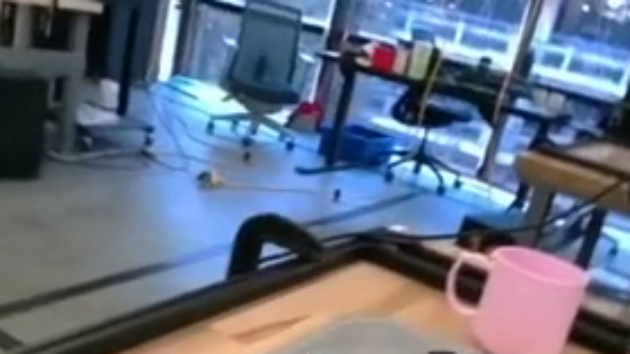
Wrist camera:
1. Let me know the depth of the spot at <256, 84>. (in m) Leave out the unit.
5.74
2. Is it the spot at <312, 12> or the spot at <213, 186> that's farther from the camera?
spot at <312, 12>
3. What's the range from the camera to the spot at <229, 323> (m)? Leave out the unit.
0.62
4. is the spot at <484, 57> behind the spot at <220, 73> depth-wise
Nope
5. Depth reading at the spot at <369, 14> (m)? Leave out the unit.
5.44
